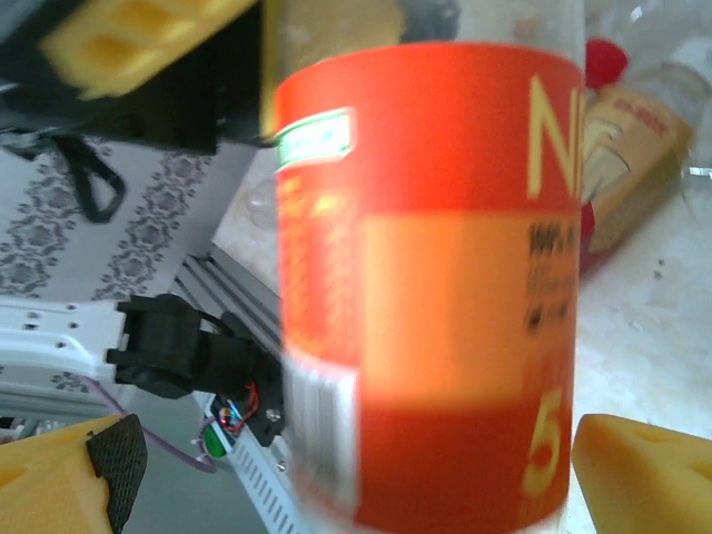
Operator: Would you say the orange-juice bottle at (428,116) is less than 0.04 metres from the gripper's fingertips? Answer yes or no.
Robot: no
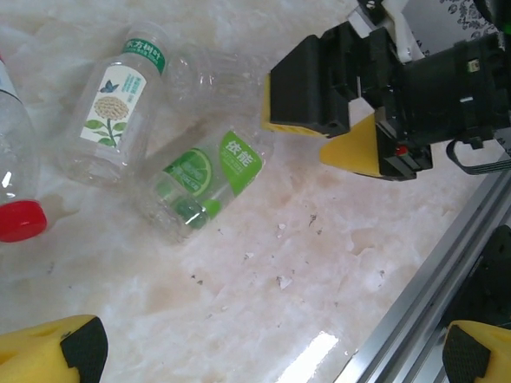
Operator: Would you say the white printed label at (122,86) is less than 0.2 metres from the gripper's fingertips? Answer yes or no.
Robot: no
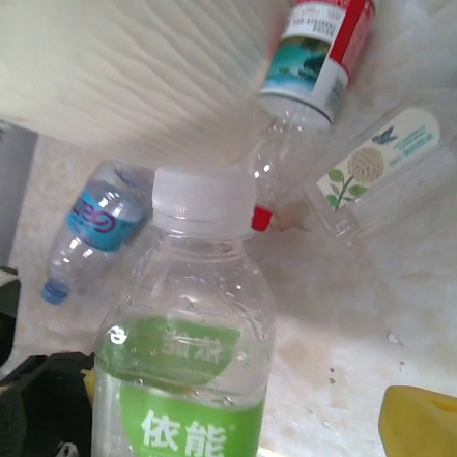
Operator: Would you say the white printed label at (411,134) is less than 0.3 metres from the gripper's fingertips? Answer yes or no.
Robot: yes
